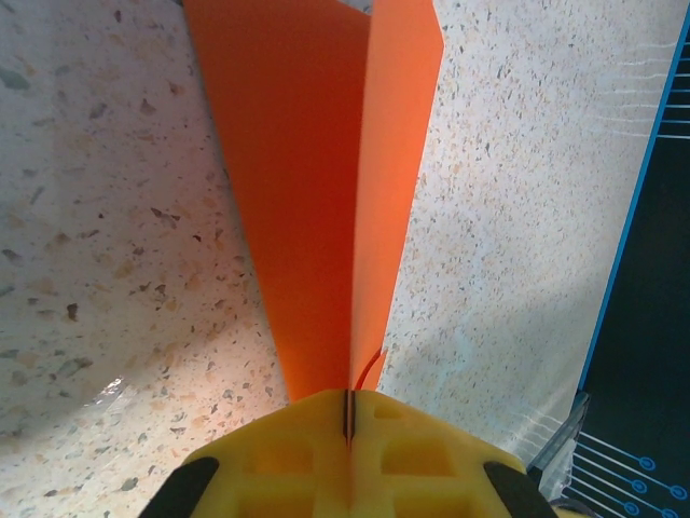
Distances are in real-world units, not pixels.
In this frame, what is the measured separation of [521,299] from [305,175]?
225 mm

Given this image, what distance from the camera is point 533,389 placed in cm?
36.9

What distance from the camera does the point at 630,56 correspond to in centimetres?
32.8

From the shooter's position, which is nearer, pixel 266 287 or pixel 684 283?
pixel 266 287

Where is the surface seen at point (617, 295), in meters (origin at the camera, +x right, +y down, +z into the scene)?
(0.373, 0.050, 0.569)

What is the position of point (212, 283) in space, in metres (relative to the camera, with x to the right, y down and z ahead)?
(-0.033, 0.006, 0.104)

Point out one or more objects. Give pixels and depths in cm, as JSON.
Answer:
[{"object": "paper", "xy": [314, 194], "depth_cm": 10.8}]

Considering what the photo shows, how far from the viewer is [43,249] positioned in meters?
0.077

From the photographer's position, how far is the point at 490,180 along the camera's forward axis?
20.2cm

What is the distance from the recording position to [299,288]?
4.56 inches

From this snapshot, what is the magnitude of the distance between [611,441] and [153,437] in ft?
2.212

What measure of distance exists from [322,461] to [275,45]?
0.273ft

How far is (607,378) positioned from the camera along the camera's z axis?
58.0cm

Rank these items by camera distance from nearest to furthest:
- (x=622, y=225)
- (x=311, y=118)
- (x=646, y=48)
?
(x=311, y=118)
(x=646, y=48)
(x=622, y=225)

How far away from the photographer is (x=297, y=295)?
0.116 meters

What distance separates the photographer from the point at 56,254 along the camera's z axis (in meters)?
0.078

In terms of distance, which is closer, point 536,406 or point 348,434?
point 348,434
